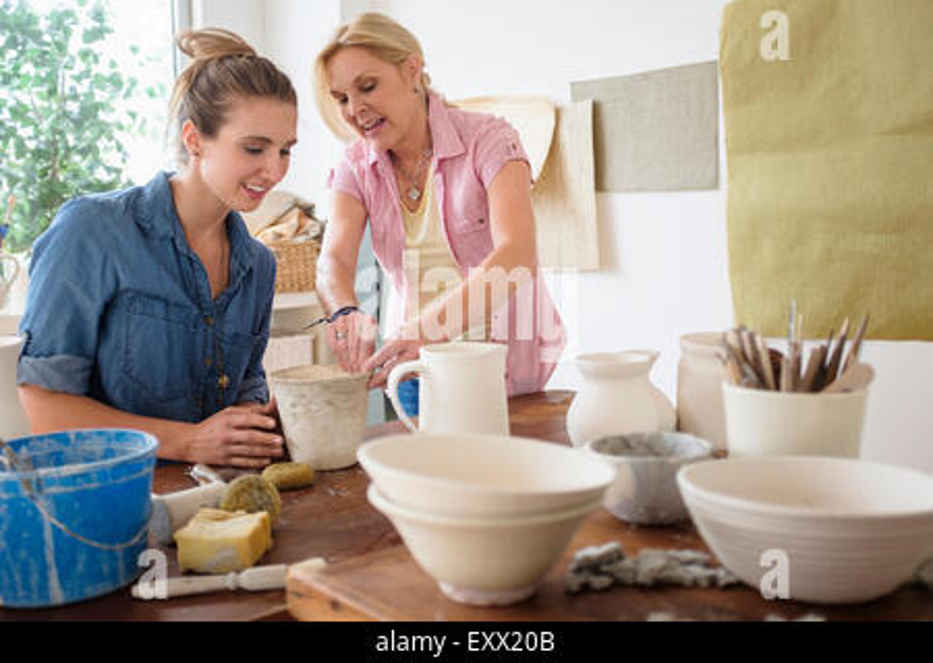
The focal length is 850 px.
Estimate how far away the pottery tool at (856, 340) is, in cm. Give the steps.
Edge pixels: (864, 315), (847, 370)
True span across the line of sight ≈ 6.0 cm
Span in pixels = √((864 - 847)² + (370 - 315)²) = 58 px
Depth = focal length · true span / span in pixels = 850 · 6.0 / 58 = 87.9 cm
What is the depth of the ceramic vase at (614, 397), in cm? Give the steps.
Edge pixels: (566, 414), (675, 414)
True span across the line of sight ≈ 13.4 cm
Span in pixels = 675 - 566 = 109 px
Depth = focal length · true span / span in pixels = 850 · 13.4 / 109 = 104.5 cm
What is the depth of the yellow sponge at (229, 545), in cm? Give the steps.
Edge pixels: (173, 539), (272, 539)
True span across the line of sight ≈ 9.7 cm
Span in pixels = 272 - 173 = 99 px
Depth = focal length · true span / span in pixels = 850 · 9.7 / 99 = 83.3 cm
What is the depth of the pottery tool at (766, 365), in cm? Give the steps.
Edge pixels: (758, 335), (772, 390)
True span across the line of sight ≈ 5.8 cm
Span in pixels = √((772 - 758)² + (390 - 335)²) = 57 px
Depth = focal length · true span / span in pixels = 850 · 5.8 / 57 = 86.5 cm
